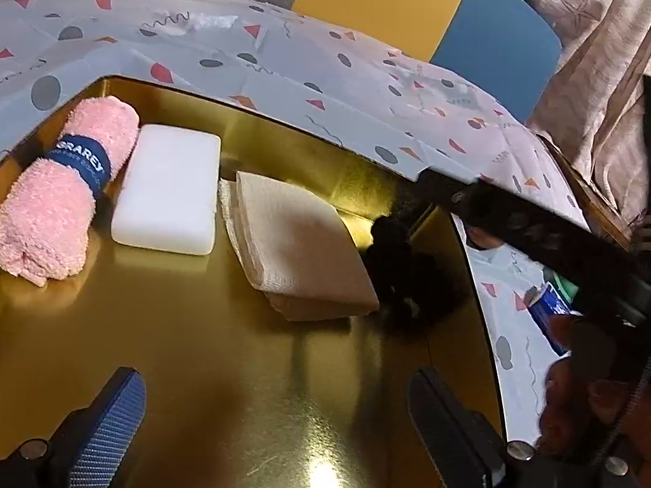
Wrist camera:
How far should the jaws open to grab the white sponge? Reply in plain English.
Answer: 5.7 cm or so.
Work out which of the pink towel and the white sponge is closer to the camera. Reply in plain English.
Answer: I'd say the pink towel.
